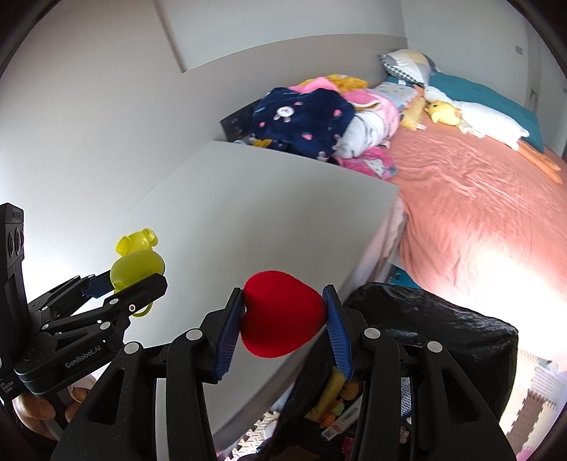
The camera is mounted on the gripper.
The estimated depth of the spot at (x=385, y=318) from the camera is 12.7 inches.
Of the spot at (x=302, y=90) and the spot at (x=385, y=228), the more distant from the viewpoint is the spot at (x=302, y=90).
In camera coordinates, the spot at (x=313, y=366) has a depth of 9.6 inches.
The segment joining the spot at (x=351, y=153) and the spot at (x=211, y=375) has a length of 24.6 inches.
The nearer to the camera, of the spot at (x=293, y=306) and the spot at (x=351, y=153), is the spot at (x=293, y=306).
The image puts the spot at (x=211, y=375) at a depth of 2.4 inches.
